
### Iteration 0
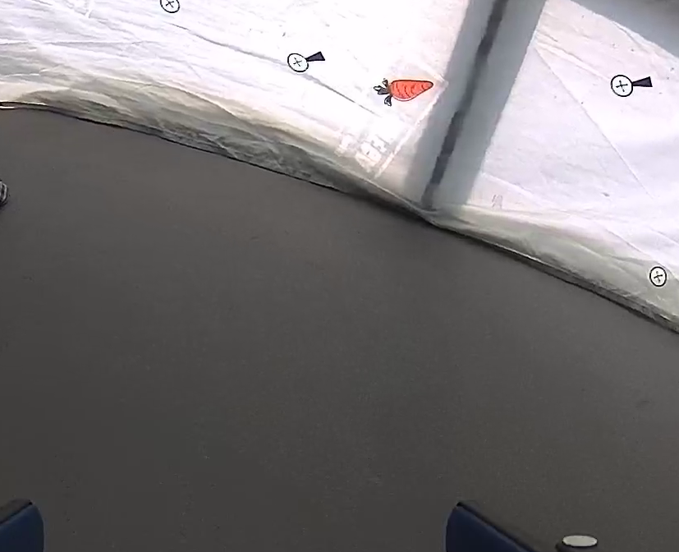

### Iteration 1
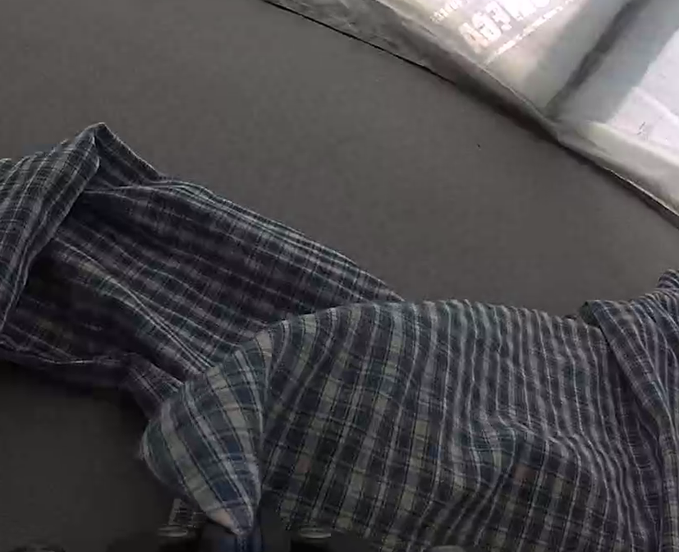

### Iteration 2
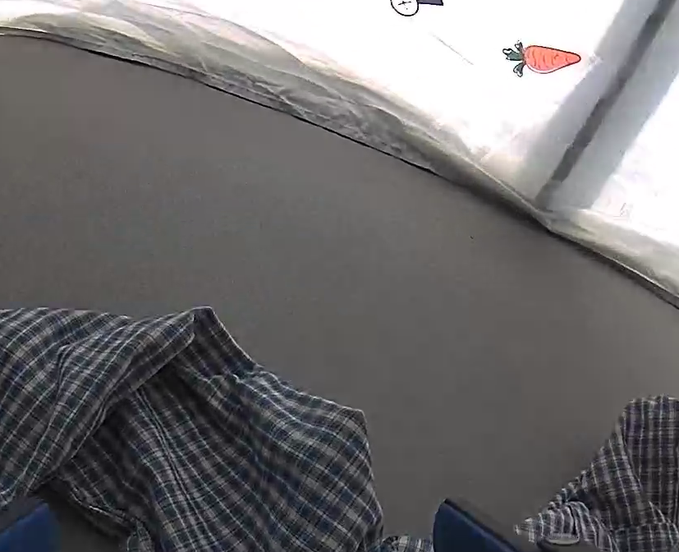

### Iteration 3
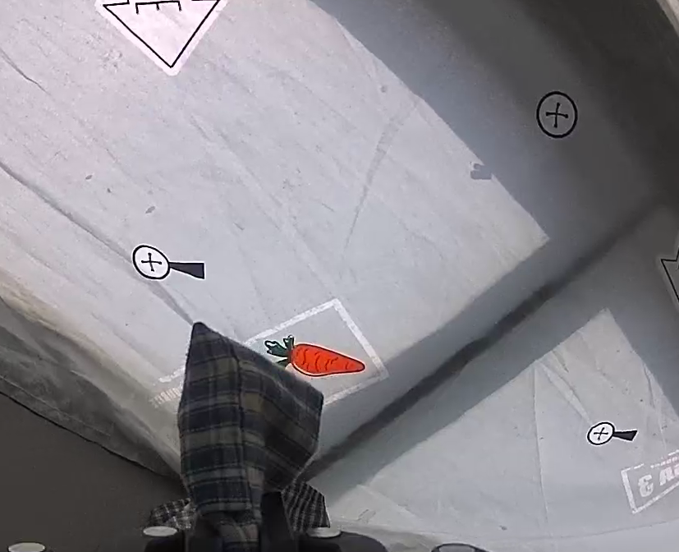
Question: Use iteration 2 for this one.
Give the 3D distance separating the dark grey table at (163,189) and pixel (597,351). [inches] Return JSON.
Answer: {"result_in": 16}

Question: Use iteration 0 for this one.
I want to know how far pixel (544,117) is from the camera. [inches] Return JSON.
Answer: {"result_in": 28}

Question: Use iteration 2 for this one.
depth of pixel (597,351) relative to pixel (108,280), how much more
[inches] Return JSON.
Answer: {"result_in": 5}

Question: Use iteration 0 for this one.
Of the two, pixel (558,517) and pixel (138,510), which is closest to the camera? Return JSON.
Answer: {"result": "pixel (138,510)"}

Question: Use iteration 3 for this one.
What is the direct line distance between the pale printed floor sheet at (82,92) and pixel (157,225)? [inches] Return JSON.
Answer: {"result_in": 4}

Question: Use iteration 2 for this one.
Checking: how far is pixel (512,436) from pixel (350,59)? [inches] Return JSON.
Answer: {"result_in": 16}

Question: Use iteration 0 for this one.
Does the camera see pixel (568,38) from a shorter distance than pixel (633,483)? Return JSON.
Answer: {"result": false}

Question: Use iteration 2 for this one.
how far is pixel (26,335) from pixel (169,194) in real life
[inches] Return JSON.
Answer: {"result_in": 8}

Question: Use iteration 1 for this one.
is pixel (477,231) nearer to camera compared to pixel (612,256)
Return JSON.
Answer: {"result": true}

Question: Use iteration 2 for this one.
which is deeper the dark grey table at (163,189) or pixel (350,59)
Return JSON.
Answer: {"result": "pixel (350,59)"}

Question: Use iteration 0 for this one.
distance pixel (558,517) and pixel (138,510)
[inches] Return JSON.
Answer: {"result_in": 14}

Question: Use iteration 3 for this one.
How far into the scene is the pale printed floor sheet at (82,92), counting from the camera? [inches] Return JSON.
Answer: {"result_in": 13}

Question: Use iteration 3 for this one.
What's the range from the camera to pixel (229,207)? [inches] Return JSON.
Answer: {"result_in": 15}

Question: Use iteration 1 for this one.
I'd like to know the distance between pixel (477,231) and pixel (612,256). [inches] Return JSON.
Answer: {"result_in": 6}

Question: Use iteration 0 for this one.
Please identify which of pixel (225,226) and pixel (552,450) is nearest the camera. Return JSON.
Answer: {"result": "pixel (552,450)"}

